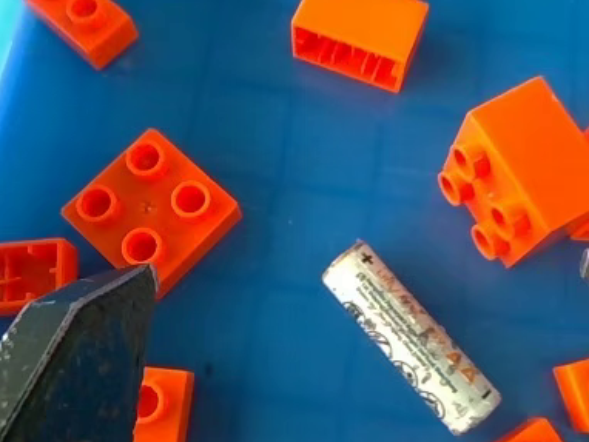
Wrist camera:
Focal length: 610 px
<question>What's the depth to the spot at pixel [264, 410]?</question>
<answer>about 14 cm</answer>
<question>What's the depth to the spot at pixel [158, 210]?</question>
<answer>about 15 cm</answer>
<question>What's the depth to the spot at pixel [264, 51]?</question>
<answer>about 17 cm</answer>
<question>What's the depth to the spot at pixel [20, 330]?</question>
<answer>about 7 cm</answer>
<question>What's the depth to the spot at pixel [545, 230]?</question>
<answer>about 12 cm</answer>
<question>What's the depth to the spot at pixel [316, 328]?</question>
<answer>about 14 cm</answer>
